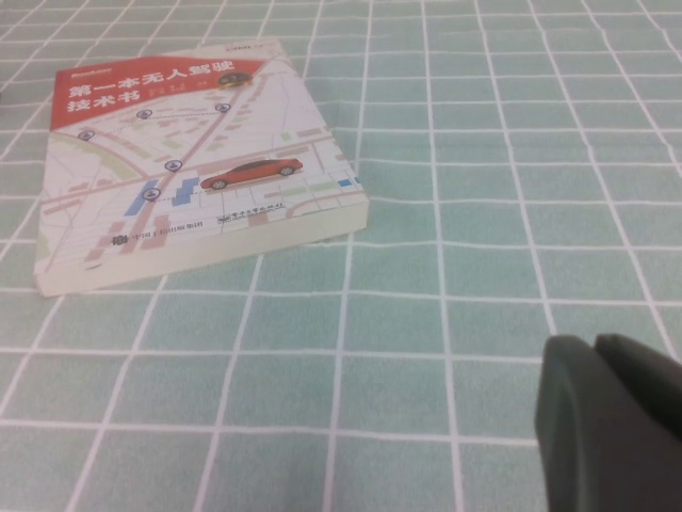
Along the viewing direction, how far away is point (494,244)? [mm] 337 mm
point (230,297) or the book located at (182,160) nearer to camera point (230,297)
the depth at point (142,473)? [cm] 25.0 cm
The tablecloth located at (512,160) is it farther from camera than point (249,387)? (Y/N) Y
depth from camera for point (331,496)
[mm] 237 mm
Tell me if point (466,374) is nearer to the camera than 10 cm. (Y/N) N
